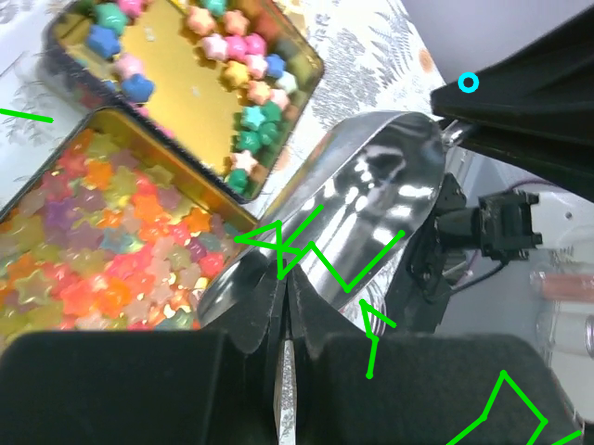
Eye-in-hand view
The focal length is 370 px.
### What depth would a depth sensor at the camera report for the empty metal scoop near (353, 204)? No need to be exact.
159 mm

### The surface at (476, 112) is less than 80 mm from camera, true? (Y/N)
N

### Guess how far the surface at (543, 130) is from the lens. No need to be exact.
119 mm

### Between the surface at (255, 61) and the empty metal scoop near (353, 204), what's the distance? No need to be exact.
235 mm

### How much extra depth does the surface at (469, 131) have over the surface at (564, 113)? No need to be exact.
32 mm

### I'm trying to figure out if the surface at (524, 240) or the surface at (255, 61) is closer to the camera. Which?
the surface at (255, 61)

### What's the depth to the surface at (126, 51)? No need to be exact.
279 mm

